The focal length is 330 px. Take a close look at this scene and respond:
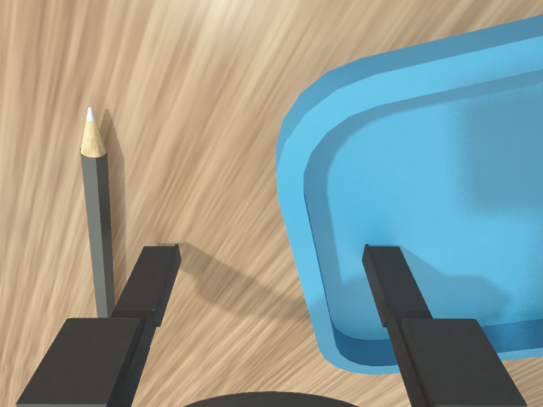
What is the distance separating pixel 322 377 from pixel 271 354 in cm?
4.0

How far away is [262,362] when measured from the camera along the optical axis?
191 millimetres

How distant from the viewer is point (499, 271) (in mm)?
142

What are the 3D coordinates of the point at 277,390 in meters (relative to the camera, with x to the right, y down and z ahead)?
(0.004, 0.118, 0.211)

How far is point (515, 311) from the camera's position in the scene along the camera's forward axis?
159 mm

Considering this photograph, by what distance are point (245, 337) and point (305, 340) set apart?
32 mm

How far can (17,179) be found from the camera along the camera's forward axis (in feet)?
0.387

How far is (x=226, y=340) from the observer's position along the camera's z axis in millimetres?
178

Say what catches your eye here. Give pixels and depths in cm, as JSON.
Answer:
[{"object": "tray", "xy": [421, 189], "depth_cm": 11.7}, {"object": "pencil", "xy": [98, 214], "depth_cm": 11.7}]

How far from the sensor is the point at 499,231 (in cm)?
12.9

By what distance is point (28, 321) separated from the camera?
0.167 meters

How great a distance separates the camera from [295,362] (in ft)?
0.627

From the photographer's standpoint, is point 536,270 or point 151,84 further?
point 536,270

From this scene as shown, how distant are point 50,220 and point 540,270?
20.3 centimetres

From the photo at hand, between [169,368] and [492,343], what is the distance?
17.2 cm

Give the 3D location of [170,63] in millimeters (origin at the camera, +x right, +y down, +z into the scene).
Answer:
(-29, -40, 95)
